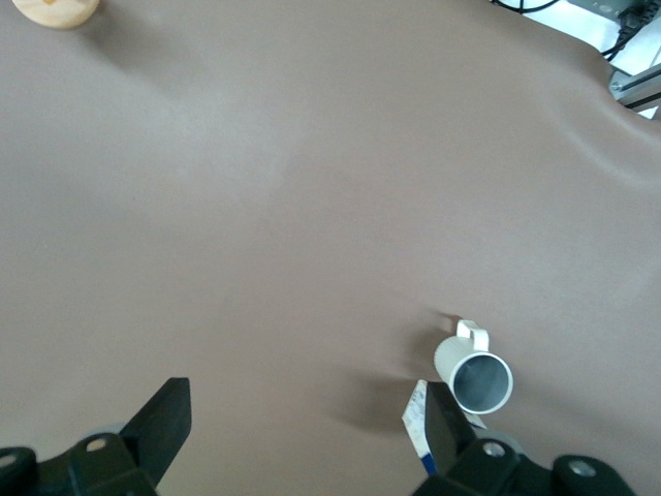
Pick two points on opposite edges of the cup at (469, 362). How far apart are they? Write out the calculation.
Actual size ≈ 11.1 cm
Edges: (452, 336), (498, 407)
Size in the image = √((498 − 452)² + (407 − 336)²) = 85 px
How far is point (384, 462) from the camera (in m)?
0.633
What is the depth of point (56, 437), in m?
0.631
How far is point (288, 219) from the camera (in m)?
0.605
